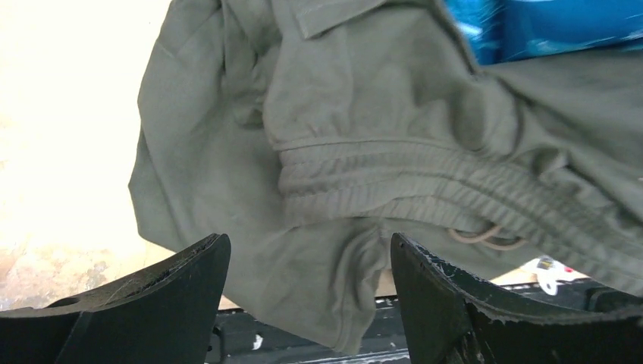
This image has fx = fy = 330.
Which sits further from the lens, the spot at (610, 167) or the spot at (54, 243)? Return JSON.
Answer: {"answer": "spot at (54, 243)"}
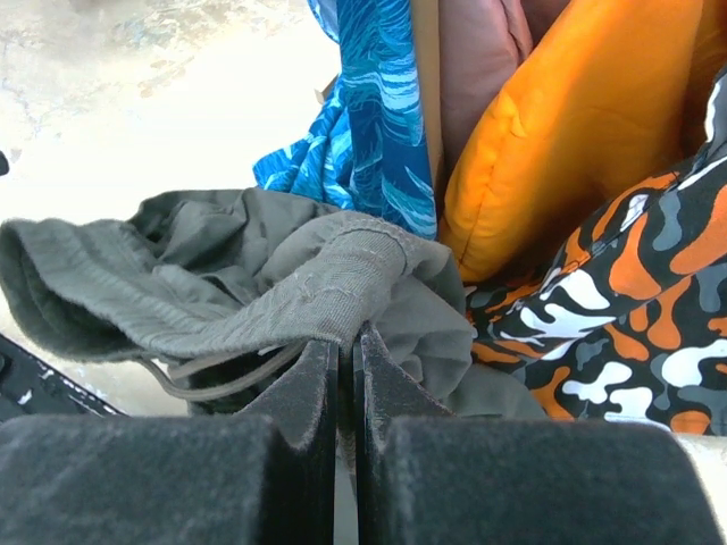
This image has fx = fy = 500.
Which sits further from the lens, the spot at (573, 189) or the spot at (701, 421)? Return JSON.
Answer: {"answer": "spot at (701, 421)"}
